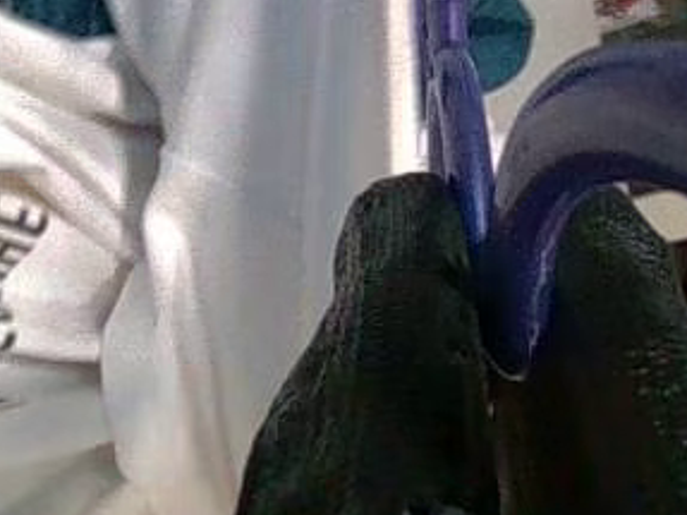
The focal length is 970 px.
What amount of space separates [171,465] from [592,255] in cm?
19.8

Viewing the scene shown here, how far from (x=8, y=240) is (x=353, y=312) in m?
0.199

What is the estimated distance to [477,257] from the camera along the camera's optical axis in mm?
76

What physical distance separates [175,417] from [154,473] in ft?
0.060

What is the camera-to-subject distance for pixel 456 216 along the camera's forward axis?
83 mm

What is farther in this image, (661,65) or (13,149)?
(13,149)

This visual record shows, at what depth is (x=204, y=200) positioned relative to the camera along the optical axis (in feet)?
0.785

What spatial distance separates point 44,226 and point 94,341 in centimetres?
3.3

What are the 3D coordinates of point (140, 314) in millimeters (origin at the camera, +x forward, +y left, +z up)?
(259, 52, -14)

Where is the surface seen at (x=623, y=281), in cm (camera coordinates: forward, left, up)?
(7.0, -2.0, -0.2)

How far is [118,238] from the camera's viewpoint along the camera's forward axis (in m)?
0.276

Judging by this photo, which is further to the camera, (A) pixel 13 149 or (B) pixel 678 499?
(A) pixel 13 149

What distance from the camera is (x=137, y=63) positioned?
272 millimetres

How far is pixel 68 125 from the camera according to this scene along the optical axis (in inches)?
10.53

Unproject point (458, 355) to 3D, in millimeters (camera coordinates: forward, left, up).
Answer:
(68, -8, -7)

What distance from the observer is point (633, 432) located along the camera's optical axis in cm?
6.2

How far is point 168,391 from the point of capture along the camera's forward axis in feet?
0.814

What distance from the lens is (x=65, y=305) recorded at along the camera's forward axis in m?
0.262

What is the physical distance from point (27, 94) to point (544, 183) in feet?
0.735

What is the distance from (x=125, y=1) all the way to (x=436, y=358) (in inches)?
8.63
